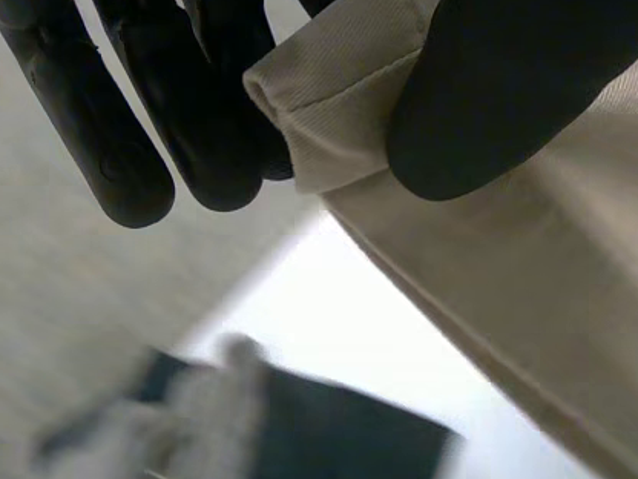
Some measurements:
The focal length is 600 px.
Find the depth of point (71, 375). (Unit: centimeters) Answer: about 68.5 cm
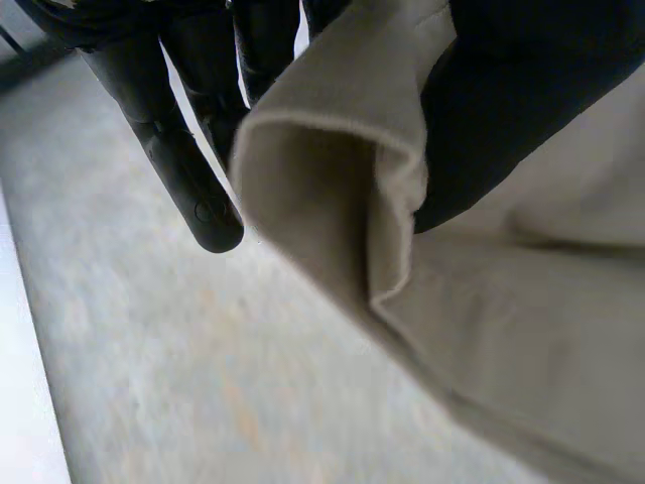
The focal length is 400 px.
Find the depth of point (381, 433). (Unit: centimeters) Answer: about 46.4 cm
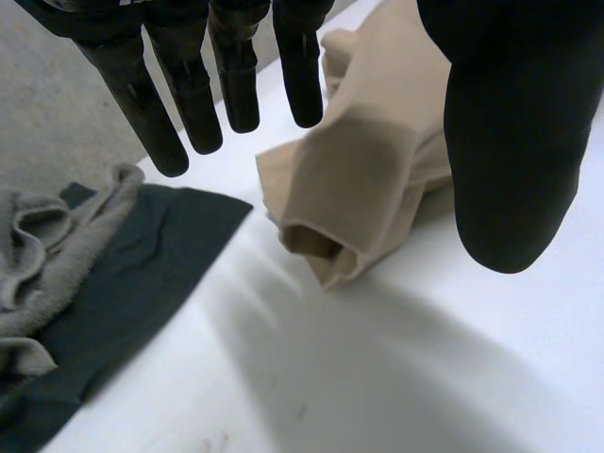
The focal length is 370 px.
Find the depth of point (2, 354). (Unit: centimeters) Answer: about 25.4 cm
